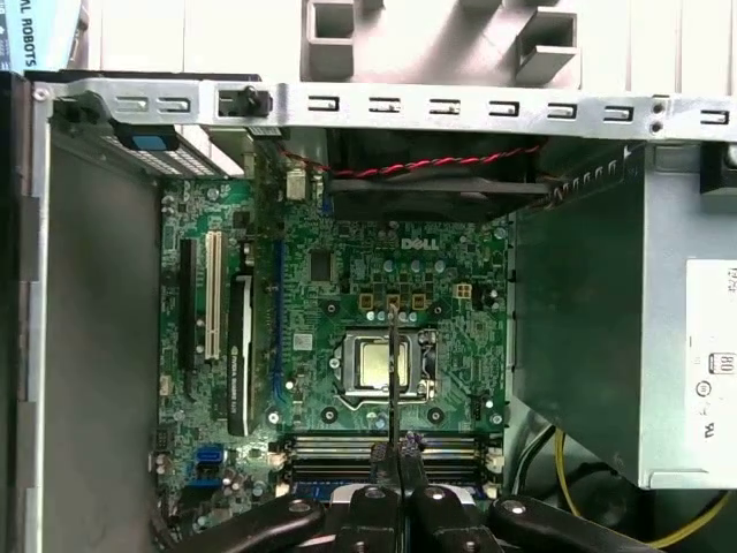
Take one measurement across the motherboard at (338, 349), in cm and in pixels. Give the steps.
Real span ≈ 24.2 cm
Endpoints: (160, 345), (505, 354)
Apparent span = √((505 - 160)² + (354 - 345)²) = 345 px
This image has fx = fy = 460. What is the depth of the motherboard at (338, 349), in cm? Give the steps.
Distance = focal length · real span / apparent span = 460 · 24.2 / 345 = 32.3 cm
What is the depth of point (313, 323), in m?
0.321
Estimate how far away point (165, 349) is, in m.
0.316
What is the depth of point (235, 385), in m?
0.249
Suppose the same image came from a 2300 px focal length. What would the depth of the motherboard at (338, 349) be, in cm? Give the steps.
Distance = focal length · real span / apparent span = 2300 · 24.2 / 345 = 161.3 cm
